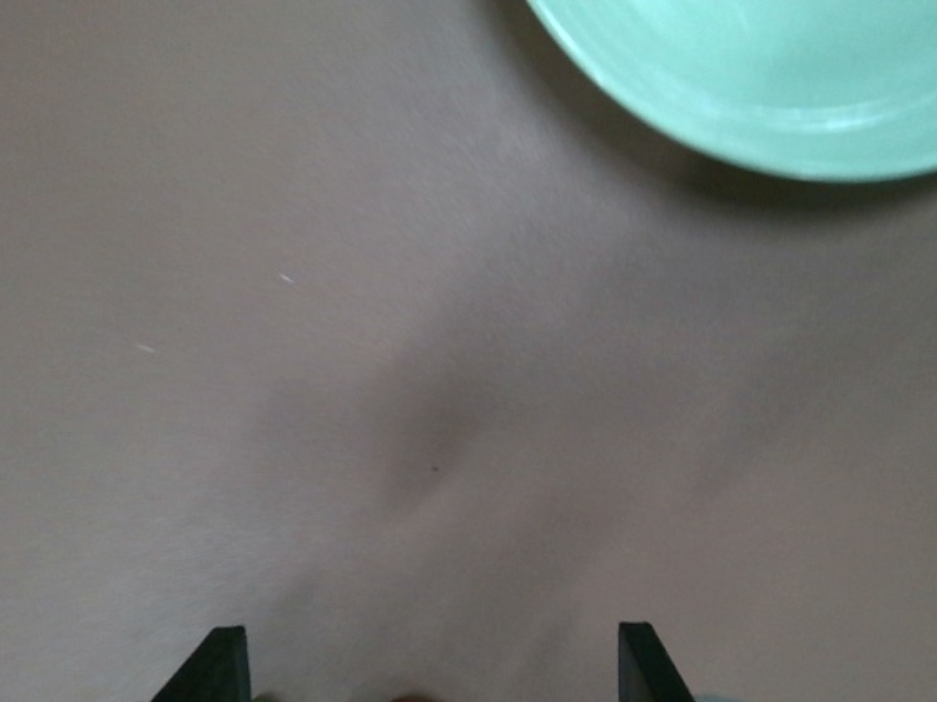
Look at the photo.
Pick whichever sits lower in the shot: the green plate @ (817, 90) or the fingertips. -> The fingertips.
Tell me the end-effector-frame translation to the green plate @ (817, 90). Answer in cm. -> right: 10.7 / up: 14.4 / forward: 3.1
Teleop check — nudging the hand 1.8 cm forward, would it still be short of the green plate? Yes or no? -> Yes.
